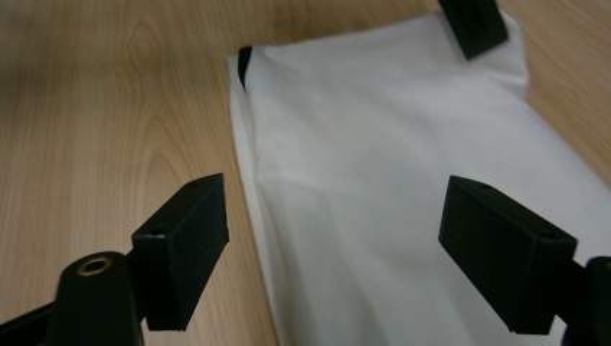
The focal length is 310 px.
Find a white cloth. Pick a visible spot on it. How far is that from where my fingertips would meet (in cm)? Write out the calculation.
Where the fingertips would meet: pixel (329, 190), depth ≈ 11.2 cm
White cloth: pixel (369, 116), depth ≈ 20.1 cm
Forward = object depth - fingertip depth = 20.1 - 11.2 = 8.9 cm
Right of the fingertips ≈ 3.3 cm
Down from the fingertips ≈ -4.3 cm
Total distance = √(forward² + right² + down²) = √(8.9² + 3.3² + (-4.3)²) = 10.4 cm
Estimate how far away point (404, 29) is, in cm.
24.9
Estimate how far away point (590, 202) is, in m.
0.170
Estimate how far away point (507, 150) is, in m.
0.186
